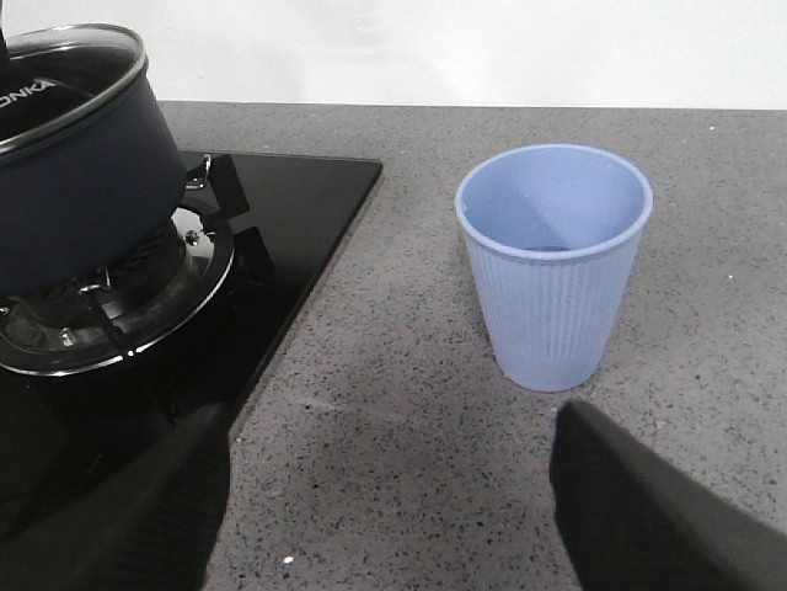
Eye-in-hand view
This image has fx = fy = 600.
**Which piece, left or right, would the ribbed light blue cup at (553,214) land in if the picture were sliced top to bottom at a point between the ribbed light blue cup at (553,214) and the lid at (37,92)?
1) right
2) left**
1

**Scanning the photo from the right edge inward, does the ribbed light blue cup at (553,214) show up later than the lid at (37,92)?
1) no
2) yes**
1

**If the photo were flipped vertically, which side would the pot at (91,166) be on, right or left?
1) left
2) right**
1

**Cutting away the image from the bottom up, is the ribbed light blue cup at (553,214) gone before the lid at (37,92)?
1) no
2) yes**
2

